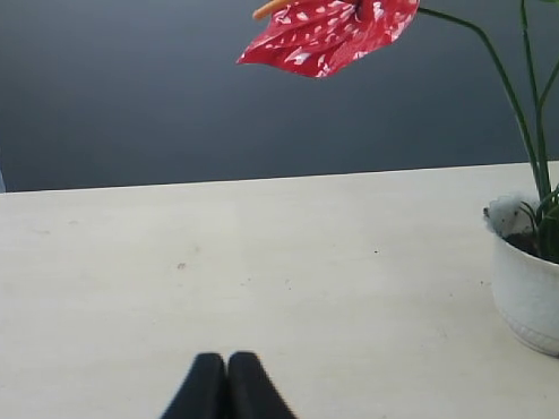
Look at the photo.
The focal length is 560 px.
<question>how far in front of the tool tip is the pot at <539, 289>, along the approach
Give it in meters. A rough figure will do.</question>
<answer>0.26 meters</answer>
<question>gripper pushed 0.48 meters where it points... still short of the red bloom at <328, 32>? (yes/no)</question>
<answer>no</answer>
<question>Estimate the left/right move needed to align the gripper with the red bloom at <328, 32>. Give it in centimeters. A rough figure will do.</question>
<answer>right: 6 centimeters</answer>
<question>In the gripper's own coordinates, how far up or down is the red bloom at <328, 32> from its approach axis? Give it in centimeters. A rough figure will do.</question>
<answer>up: 7 centimeters</answer>
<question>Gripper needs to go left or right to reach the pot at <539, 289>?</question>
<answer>right</answer>
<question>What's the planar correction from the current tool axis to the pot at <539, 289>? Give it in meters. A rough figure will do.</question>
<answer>right: 0.22 meters, down: 0.09 meters</answer>
